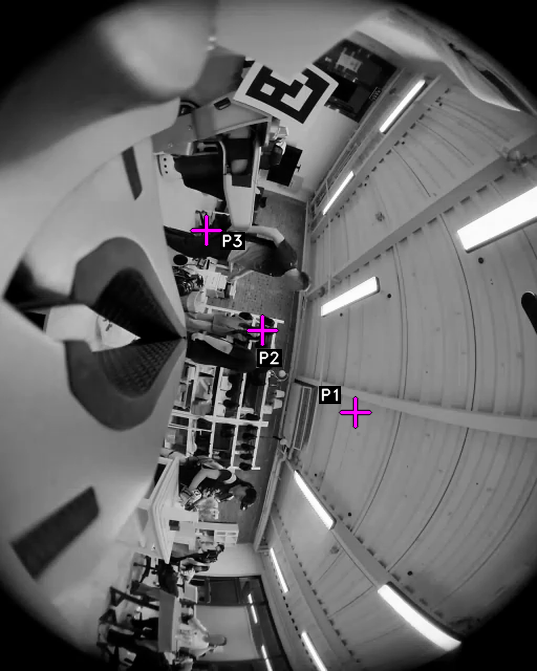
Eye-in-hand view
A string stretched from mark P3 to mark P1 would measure 4.00 metres.
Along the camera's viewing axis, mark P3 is 2.59 metres out.
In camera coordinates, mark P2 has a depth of 2.93 metres.
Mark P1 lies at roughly 1.97 metres from the camera.
